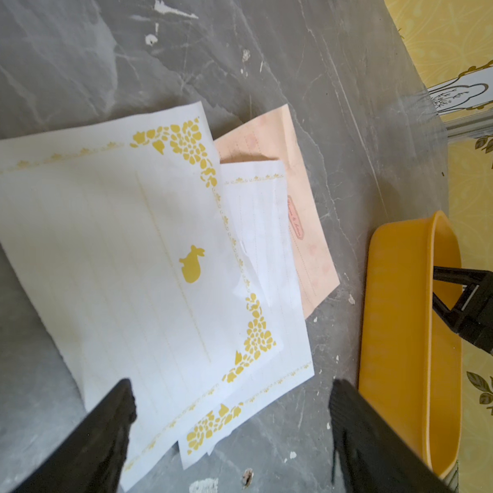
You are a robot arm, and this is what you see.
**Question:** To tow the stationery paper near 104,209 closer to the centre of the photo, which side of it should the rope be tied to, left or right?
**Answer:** right

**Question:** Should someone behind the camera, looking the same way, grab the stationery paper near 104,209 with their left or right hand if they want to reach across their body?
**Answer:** right

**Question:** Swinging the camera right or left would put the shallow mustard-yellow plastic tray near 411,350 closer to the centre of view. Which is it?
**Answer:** right

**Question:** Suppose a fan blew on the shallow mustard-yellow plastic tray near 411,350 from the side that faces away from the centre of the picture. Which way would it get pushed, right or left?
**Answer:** left

